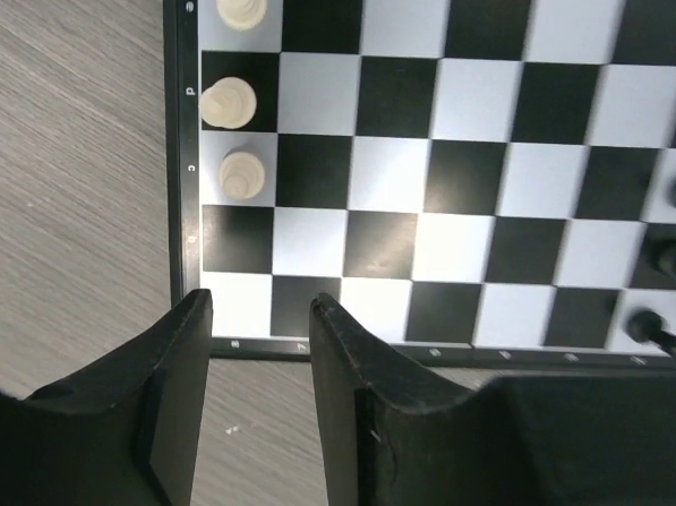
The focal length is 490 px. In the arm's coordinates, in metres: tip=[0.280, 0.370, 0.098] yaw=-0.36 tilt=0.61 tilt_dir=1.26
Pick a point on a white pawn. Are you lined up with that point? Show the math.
White pawn: pixel (228, 101)
Going straight down, the gripper lands at: (264, 239)
Error right in the image ≈ -0.015 m
Error up in the image ≈ 0.059 m
Image right, in the arm's axes = (cos(yaw), sin(yaw)) = (cos(-0.36), sin(-0.36)) = (0.936, -0.352)
Image up, in the arm's axes = (-sin(yaw), cos(yaw)) = (0.352, 0.936)
Move = error right · image right + error up · image up = -0.015 · (0.936, -0.352) + 0.059 · (0.352, 0.936) = (0.007, 0.061) m
Target = tip + move = (0.280, 0.370) + (0.007, 0.061) = (0.287, 0.431) m
Distance to move = √(0.007² + 0.061²) = 0.061 m
Lined up (within 0.02 m)? 0.061 ≥ 0.02, so no
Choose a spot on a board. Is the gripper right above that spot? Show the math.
Board: pixel (475, 138)
Going straight down, the gripper lands at: (264, 239)
Error right in the image ≈ 0.087 m
Error up in the image ≈ 0.044 m
Image right, in the arm's axes = (cos(yaw), sin(yaw)) = (cos(-0.36), sin(-0.36)) = (0.936, -0.352)
Image up, in the arm's axes = (-sin(yaw), cos(yaw)) = (0.352, 0.936)
Move = error right · image right + error up · image up = 0.087 · (0.936, -0.352) + 0.044 · (0.352, 0.936) = (0.097, 0.011) m
Target = tip + move = (0.280, 0.370) + (0.097, 0.011) = (0.377, 0.381) m
Distance to move = √(0.097² + 0.011²) = 0.098 m
Lined up (within 0.02 m)? 0.098 ≥ 0.02, so no
